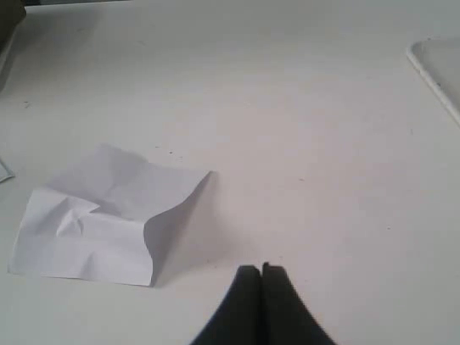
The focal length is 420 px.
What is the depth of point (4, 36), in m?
0.537
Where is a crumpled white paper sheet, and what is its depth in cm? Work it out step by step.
Pixel: (105, 216)
Endpoints: (28, 200), (174, 238)
Apparent span = sqrt((174 - 28)**2 + (238 - 200)**2) = 151 px
Real span ~ 10.9 cm
Depth = focal length * real span / apparent span = 420 * 10.9 / 151 = 30.3 cm
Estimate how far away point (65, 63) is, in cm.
50.2
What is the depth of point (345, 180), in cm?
33.2
